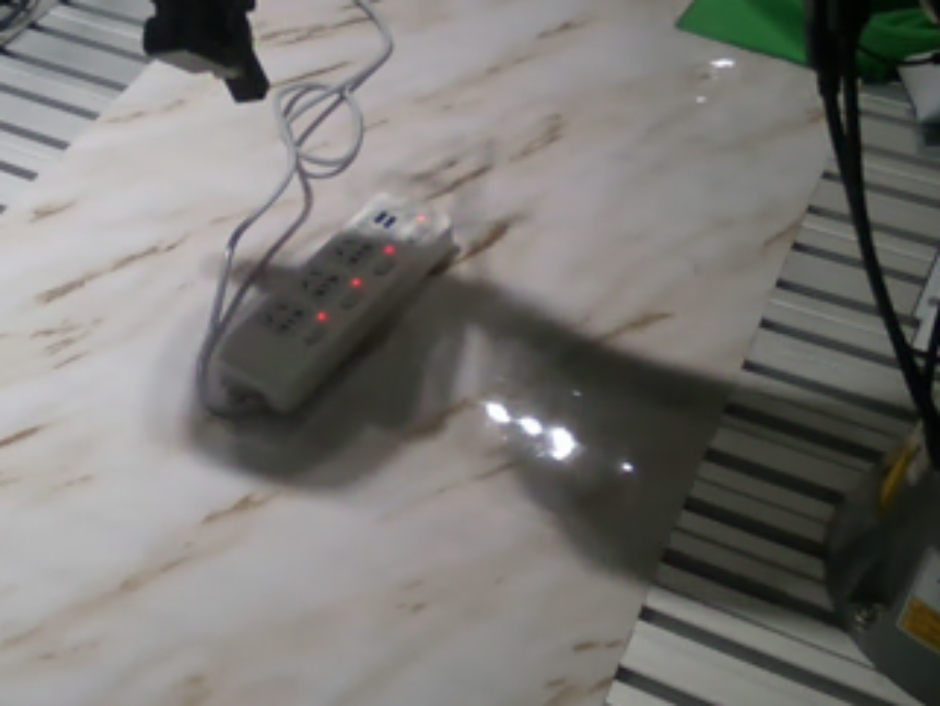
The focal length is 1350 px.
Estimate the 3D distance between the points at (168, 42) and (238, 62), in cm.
7.6
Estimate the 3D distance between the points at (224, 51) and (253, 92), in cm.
4.8
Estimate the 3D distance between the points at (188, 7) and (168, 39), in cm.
3.1
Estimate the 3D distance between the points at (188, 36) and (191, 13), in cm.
2.9
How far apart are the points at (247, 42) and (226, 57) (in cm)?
3.8
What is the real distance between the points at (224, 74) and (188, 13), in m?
0.054
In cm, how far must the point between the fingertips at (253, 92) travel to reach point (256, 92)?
1.5
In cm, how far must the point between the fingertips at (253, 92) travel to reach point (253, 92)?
1.6
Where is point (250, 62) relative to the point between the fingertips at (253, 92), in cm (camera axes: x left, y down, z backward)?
-0.2, -1.3, 2.6
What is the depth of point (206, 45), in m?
0.773
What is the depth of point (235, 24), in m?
0.822
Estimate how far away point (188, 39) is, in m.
0.755
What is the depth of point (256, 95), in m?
0.840
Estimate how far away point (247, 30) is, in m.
0.824
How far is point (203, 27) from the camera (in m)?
0.795
